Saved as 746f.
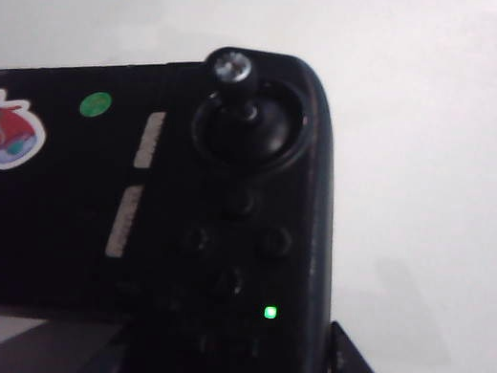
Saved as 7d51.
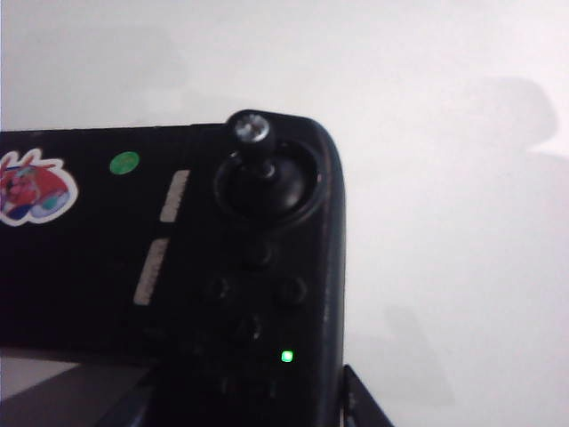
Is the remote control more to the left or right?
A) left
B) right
A
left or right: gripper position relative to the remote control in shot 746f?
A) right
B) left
A
